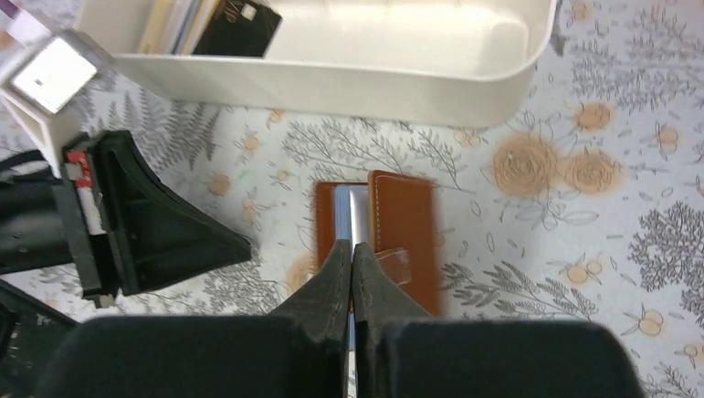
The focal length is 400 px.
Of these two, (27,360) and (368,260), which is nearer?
(368,260)

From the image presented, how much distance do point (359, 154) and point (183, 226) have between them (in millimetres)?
135

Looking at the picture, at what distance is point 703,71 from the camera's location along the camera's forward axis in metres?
0.25

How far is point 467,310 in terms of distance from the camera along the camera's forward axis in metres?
0.26

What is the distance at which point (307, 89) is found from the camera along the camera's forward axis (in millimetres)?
273

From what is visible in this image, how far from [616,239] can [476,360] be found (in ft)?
0.87

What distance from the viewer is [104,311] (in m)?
0.34

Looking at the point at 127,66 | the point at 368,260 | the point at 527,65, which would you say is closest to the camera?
the point at 368,260

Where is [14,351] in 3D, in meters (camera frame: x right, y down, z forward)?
(-0.303, 0.137, 0.352)

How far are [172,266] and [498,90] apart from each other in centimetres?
23.7

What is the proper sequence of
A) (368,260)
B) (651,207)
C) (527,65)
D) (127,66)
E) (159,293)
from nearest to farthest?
(368,260), (527,65), (651,207), (127,66), (159,293)

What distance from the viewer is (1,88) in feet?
0.64

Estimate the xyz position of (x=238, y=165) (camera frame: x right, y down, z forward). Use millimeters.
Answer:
(-95, -28, 331)

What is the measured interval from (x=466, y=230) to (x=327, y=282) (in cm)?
19.0

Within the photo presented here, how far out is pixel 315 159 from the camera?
0.31m

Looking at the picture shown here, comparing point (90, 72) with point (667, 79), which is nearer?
point (90, 72)

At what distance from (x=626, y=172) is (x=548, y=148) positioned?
0.05 m

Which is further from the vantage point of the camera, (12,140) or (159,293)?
(12,140)

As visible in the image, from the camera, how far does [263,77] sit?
0.876ft

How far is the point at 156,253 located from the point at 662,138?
0.34 meters

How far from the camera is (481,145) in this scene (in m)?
0.28

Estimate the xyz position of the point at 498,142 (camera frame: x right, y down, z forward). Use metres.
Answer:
(0.103, -0.039, 0.276)

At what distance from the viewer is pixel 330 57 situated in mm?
325
